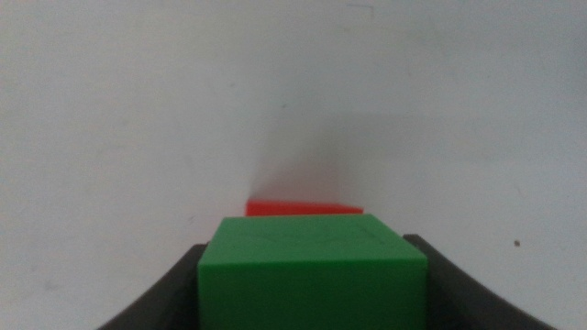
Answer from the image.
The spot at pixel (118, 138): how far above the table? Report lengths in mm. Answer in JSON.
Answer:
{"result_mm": 0}
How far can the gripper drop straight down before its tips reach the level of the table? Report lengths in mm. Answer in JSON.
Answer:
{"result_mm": 98}
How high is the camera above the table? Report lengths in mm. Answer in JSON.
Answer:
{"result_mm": 218}
